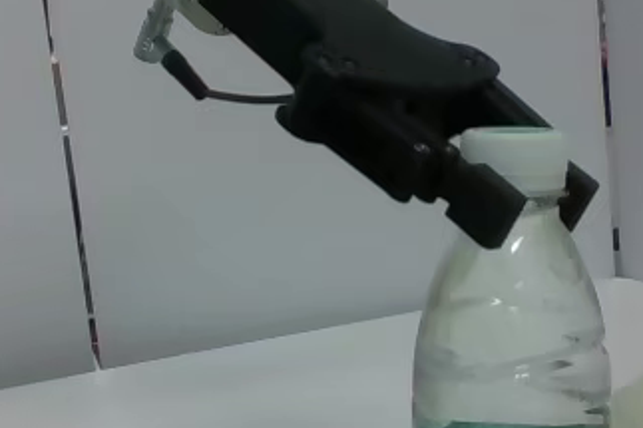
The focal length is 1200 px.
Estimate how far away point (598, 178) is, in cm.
92.7
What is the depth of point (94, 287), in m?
0.85
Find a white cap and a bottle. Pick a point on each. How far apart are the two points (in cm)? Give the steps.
White cap: pixel (532, 160), depth ~ 37.5 cm
Bottle: pixel (510, 413), depth ~ 36.3 cm
Gap across the image ~ 7.7 cm
Depth gap = 37.5 - 36.3 = 1.2 cm
Straight-line distance = sqrt(gap across the image**2 + depth gap**2) = sqrt(7.7**2 + 1.2**2) = 7.8 cm
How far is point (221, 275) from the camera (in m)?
0.87
